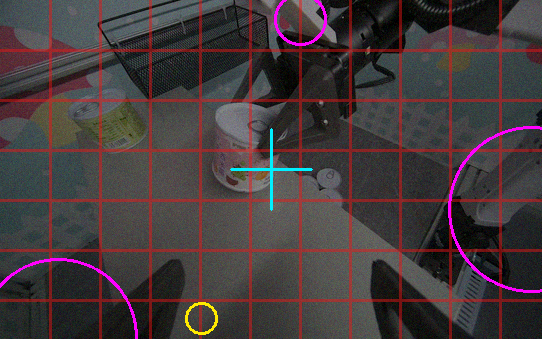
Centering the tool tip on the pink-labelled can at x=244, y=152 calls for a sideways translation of 2.5 cm to the left.
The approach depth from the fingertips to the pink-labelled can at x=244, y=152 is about 10.0 cm.
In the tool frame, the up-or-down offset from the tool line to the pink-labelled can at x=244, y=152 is 1.7 cm up.
